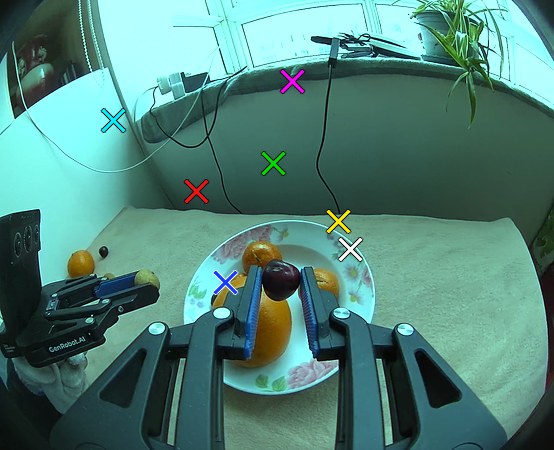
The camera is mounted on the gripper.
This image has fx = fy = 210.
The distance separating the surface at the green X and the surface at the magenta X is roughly 16.5 cm.
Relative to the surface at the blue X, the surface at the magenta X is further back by 7.1 cm.
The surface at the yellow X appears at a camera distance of 26.9 cm.
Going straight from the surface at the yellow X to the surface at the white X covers 8.0 cm.
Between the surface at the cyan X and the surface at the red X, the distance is 32.4 cm.
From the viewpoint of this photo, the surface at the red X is 53.7 cm away.
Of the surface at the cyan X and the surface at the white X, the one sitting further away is the surface at the cyan X.
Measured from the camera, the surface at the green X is 40.7 cm away.
